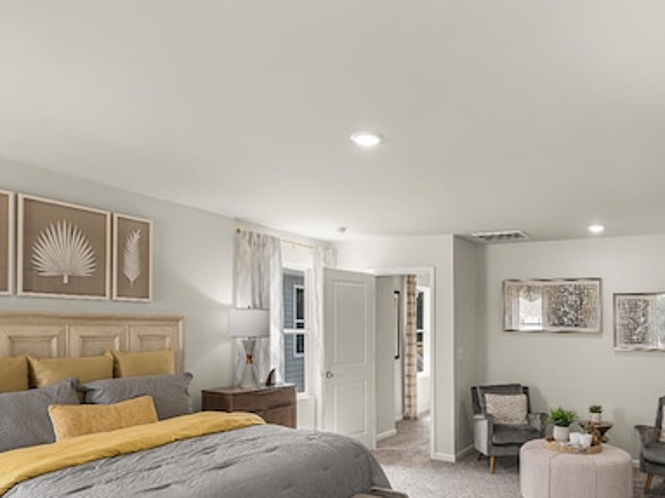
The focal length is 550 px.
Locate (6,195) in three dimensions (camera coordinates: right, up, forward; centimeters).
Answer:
(-199, 32, 384)

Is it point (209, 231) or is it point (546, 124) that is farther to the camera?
point (209, 231)

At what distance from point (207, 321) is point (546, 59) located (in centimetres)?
387

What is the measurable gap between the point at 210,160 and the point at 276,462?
185 cm

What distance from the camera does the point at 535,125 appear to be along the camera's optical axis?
2681 mm

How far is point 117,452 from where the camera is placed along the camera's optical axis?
3055 millimetres

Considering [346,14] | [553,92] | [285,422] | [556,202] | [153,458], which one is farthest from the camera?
[285,422]

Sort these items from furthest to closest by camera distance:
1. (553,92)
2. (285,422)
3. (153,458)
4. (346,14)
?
(285,422), (153,458), (553,92), (346,14)

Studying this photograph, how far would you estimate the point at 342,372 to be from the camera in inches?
242

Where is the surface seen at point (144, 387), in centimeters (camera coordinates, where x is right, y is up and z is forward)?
(-125, -96, 396)

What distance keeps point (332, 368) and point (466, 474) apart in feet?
5.87

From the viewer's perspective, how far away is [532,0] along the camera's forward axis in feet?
5.46

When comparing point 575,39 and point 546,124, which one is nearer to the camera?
point 575,39

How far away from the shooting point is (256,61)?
7.25 ft

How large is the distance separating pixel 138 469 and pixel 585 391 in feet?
15.8

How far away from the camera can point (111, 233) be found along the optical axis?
441cm

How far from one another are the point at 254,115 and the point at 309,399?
13.0 feet

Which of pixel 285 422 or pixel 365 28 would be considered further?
pixel 285 422

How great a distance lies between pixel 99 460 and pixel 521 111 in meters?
2.71

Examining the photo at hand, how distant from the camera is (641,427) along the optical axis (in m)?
4.56

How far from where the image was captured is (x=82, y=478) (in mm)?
2684

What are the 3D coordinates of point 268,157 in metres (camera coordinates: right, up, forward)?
(-0.36, 0.54, 3.45)

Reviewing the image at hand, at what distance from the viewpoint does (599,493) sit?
3.89 meters
